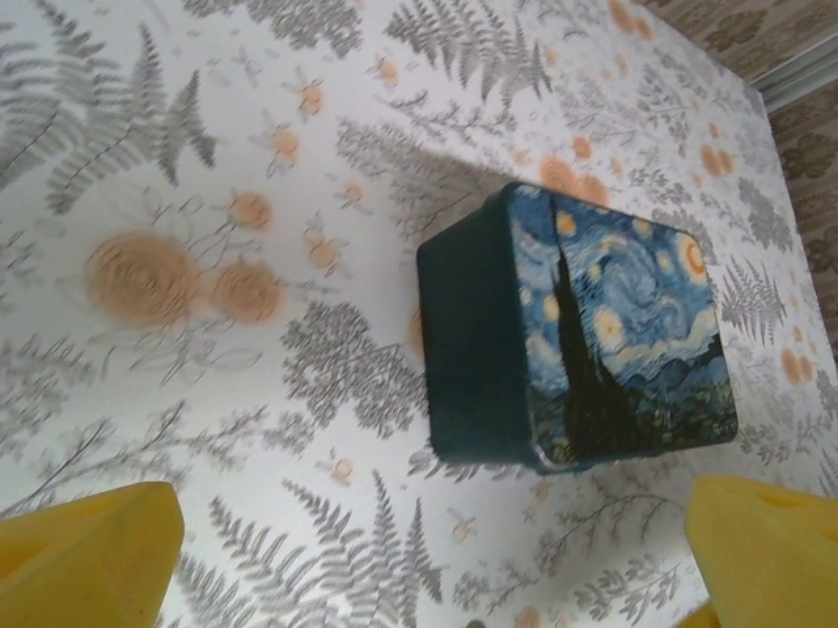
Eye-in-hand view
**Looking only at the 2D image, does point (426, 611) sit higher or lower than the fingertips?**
lower

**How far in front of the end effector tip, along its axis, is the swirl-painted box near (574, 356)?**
approximately 5.0 inches

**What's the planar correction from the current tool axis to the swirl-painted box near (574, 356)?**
2.5 inches right; 1.7 inches down

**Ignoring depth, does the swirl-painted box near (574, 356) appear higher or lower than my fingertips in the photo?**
higher

